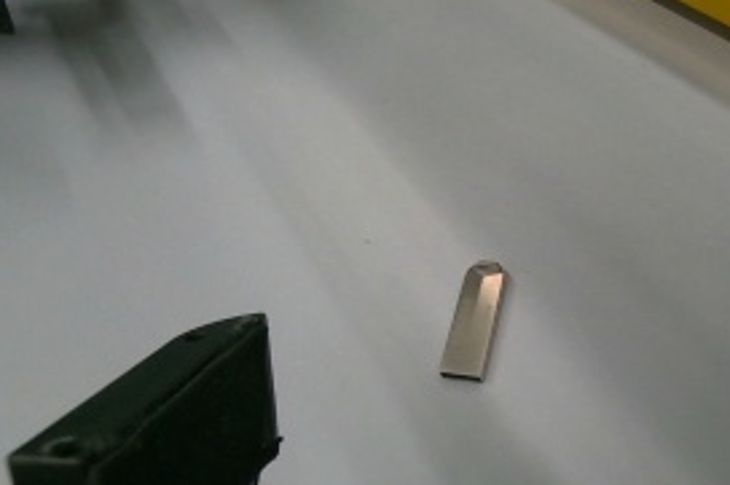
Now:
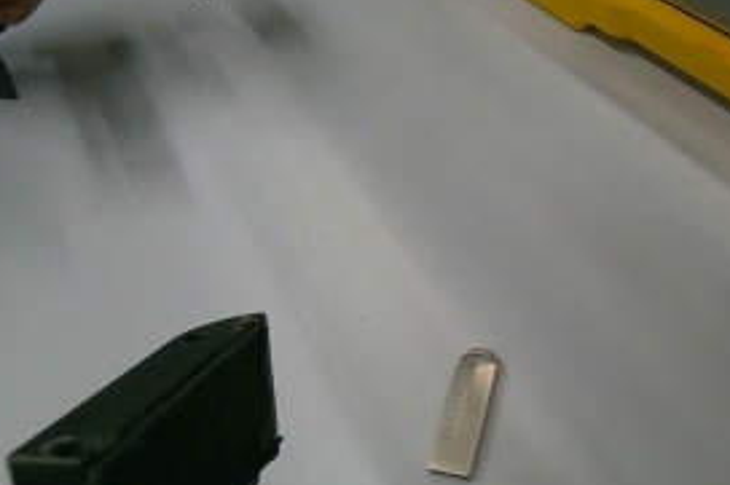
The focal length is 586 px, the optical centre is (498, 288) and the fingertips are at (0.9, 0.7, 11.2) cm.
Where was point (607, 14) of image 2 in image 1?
out of view
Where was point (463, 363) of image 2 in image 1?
[470, 274]
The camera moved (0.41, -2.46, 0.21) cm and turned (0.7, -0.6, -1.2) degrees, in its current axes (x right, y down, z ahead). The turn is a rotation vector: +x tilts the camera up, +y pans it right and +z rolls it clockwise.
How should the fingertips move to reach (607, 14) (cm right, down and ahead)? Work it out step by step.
Same point in image 1: out of view, so can't triangulate
Depth by eye ~ 24.6 cm
Right of the camera = (x - centre x) * depth / focal length = (607 - 498) * 24.6 / 586 = 4.6 cm
Down from the camera = (y - centre y) * depth / focal length = (14 - 288) * 24.6 / 586 = -11.5 cm
From the fingertips = (right, down, depth) - fingertips = (4.6, -11.5, 24.6) - (0.9, 0.7, 11.2) = (3.7, -12.2, 13.4) cm
Between the fingers? no
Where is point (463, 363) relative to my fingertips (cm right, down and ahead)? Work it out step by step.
Same point in image 1: (470, 274)
Lens distortion: small
Without the rotation = (470, 274) rotated by (-0.7, 0.6, 1.2) degrees = (476, 281)
Shift in y = 281 - 363 = -82 px
Pixels from centre = 281 - 288 = -7 px
Depth = (focal length * move down - pixels from centre * move ahead) / shift = (586 * (-2.46) - (-7) * 0.21) / (-82) = (-1441.56 - (-1.47)) / (-82) = -1440.09 / (-82) = 17.6 cm
Right of the camera = (x - centre x) * depth / focal length = (463 - 498) * 17.6 / 586 = -1.1 cm
Down from the camera = (y - centre y) * depth / focal length = (363 - 288) * 17.6 / 586 = 2.3 cm
From the fingertips = (right, down, depth) - fingertips = (-1.1, 2.3, 17.6) - (0.9, 0.7, 11.2) = (-2.0, 1.6, 6.4) cm
Between the fingers? no
